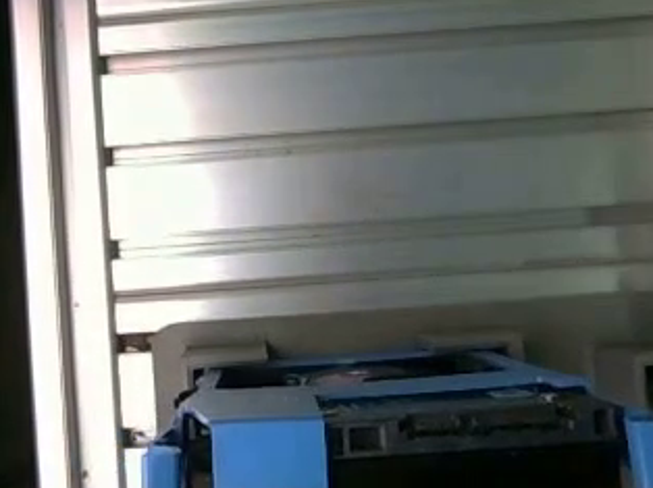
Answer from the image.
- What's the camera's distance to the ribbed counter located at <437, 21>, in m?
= 0.355
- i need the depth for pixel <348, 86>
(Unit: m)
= 0.351
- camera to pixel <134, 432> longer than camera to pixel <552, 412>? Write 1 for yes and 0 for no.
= 1
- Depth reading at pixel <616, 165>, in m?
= 0.361
